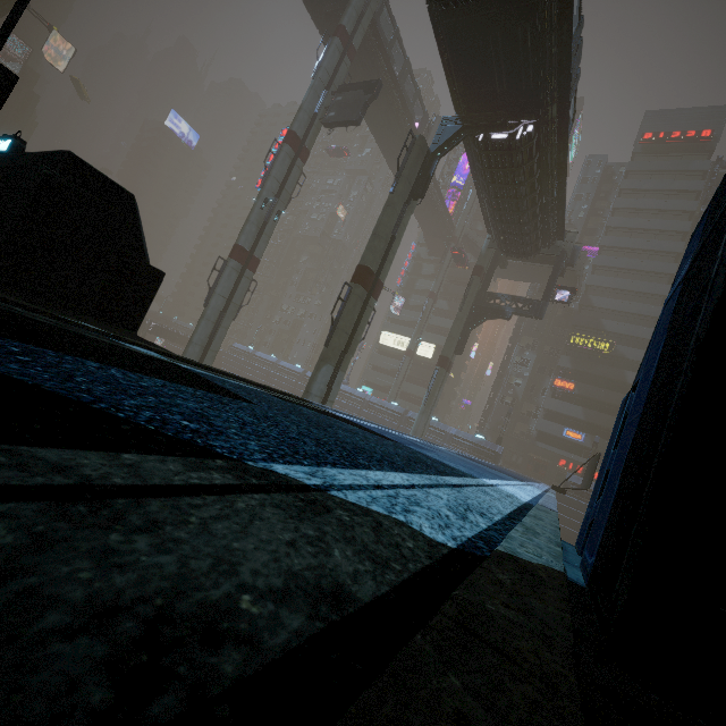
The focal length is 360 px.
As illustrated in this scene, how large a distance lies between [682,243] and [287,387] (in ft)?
184

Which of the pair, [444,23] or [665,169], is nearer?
[444,23]

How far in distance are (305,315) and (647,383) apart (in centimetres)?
7726

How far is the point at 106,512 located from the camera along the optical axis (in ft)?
2.23

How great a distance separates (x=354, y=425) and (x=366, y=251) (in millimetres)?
14953

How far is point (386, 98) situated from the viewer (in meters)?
35.9

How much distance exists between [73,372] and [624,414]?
3.21 m

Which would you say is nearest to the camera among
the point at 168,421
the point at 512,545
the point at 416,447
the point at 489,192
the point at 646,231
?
the point at 168,421

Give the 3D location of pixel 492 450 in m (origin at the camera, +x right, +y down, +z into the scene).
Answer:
(15.20, 10.29, 42.47)

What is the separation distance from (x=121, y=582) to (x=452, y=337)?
1298 inches

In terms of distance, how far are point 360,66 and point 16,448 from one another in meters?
42.9

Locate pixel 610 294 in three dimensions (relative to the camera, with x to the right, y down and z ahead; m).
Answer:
(32.80, -9.08, 48.03)

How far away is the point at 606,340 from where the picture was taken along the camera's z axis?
152 ft

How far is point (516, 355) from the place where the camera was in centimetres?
5244

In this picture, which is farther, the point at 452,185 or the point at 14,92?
the point at 14,92

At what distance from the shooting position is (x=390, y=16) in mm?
32000

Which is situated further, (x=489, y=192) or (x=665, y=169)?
(x=665, y=169)

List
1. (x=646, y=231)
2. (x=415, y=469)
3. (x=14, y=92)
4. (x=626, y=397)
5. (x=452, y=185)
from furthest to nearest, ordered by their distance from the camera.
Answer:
(x=14, y=92)
(x=452, y=185)
(x=646, y=231)
(x=415, y=469)
(x=626, y=397)

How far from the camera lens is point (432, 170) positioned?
1972cm

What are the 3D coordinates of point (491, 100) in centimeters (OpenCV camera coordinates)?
(655, -1335, 1845)

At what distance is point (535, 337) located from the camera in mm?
51906

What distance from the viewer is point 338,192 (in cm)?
7906

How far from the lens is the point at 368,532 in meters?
1.17
